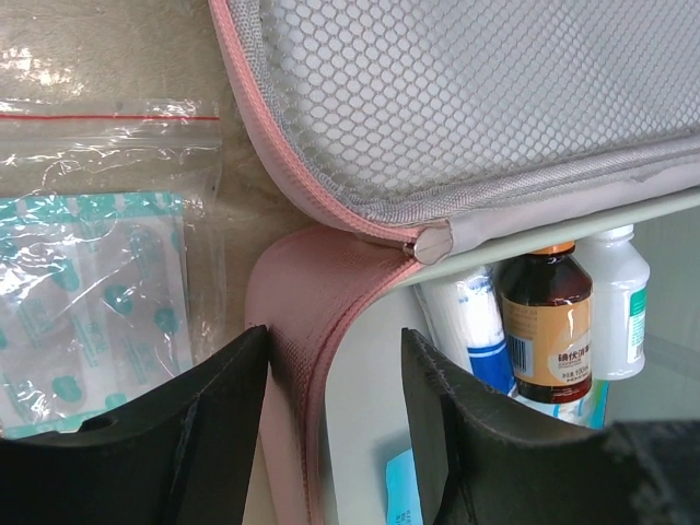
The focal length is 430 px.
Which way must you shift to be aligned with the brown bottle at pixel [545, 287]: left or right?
That's right.
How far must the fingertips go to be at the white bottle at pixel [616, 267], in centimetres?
The white bottle at pixel [616, 267] is 16.4 cm away.
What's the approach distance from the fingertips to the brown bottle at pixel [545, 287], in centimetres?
Still 4.8 cm.
